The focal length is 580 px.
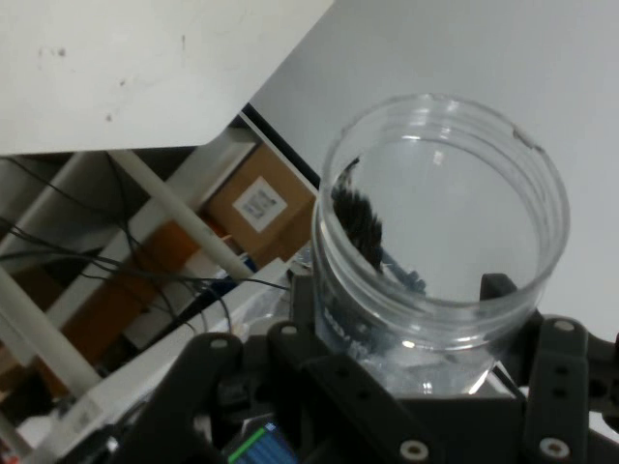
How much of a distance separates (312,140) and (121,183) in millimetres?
484

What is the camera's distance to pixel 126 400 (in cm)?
79.2

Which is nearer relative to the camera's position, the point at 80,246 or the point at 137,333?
the point at 137,333

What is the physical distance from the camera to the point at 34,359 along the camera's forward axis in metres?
1.458

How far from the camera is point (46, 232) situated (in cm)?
151.0

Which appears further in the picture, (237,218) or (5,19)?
(237,218)

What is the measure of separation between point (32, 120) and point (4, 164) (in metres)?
1.150

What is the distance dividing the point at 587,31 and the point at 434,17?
0.254 metres

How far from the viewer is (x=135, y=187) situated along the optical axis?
1.467 meters

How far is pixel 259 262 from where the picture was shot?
57.91 inches

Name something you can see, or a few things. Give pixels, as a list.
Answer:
- clear plastic jar (440, 227)

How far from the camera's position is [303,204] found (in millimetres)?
1390

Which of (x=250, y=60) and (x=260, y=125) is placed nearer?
(x=250, y=60)

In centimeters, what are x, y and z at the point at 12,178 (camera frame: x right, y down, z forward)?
(-75.9, -13.5, 150.3)

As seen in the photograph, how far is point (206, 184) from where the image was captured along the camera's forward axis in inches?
52.97

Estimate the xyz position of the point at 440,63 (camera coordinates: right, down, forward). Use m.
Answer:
(0.237, -0.307, 1.072)

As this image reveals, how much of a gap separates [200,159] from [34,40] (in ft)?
2.851

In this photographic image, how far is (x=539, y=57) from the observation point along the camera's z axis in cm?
99.0
